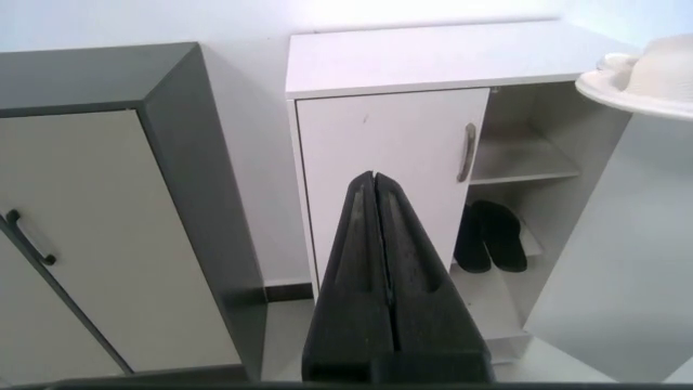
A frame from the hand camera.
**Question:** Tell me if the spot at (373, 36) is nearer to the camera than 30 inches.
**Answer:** Yes

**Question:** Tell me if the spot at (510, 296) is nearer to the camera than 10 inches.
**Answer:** No

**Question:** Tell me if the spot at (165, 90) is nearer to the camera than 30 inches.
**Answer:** Yes

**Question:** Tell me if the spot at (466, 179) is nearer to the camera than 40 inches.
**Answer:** Yes

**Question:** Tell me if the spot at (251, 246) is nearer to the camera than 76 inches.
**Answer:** Yes

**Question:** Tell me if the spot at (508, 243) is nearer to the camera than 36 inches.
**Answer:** Yes

